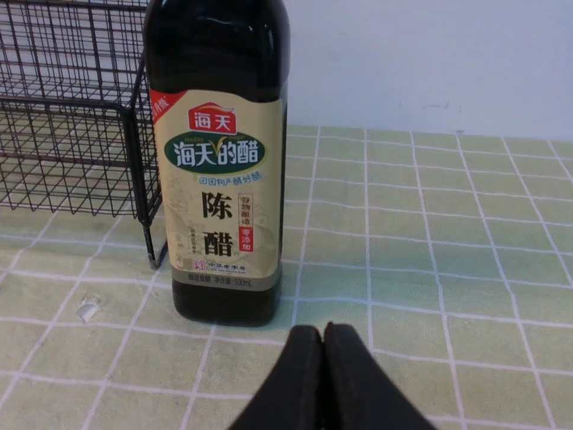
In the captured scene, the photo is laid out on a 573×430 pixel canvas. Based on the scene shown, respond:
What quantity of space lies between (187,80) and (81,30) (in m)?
0.36

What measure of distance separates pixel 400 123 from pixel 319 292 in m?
0.29

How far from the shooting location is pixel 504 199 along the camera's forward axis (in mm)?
484

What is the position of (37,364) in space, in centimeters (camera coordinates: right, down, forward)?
(-14.3, 8.6, 31.7)

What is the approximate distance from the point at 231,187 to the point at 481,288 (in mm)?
209

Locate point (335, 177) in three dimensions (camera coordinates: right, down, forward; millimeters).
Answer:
(46, -36, 508)

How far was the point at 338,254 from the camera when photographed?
1.341ft

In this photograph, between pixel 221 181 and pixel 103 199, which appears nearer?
pixel 221 181

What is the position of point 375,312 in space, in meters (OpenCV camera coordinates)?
(0.059, 0.065, 0.359)

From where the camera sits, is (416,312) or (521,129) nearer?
(416,312)

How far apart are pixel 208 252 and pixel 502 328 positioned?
0.20 m

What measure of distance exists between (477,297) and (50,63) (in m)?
0.47

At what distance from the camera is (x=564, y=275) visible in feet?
1.31

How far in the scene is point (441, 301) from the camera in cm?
37.0

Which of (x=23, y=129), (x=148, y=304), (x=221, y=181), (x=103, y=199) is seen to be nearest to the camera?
(x=221, y=181)

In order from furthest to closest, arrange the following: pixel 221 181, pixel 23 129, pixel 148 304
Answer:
1. pixel 23 129
2. pixel 148 304
3. pixel 221 181

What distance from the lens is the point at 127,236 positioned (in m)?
0.42

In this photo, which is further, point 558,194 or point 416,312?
point 558,194

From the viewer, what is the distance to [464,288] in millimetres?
382

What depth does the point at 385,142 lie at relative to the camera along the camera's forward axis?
1.875ft

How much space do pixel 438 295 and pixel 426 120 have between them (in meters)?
0.28

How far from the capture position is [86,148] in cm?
52.4

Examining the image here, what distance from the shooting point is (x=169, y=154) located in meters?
0.27
